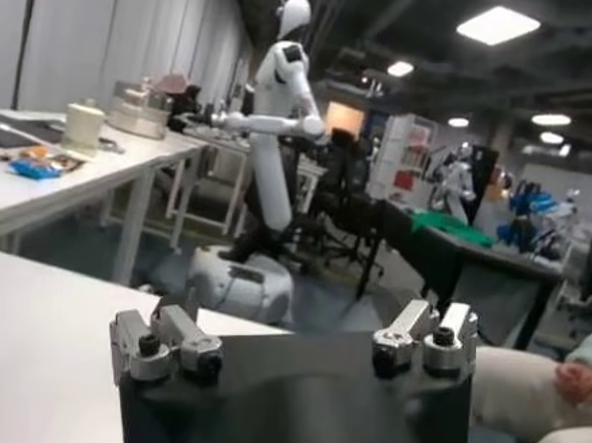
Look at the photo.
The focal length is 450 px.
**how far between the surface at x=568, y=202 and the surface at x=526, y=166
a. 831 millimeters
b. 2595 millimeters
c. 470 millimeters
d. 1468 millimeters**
a.

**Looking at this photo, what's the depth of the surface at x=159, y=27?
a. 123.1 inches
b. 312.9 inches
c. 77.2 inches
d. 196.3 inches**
d.

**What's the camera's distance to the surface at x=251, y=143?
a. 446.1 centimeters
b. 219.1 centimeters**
b.

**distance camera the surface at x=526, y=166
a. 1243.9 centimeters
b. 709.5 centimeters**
b.

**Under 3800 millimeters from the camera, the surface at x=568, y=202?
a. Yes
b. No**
b.

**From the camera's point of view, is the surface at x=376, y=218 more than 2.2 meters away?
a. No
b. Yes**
b.

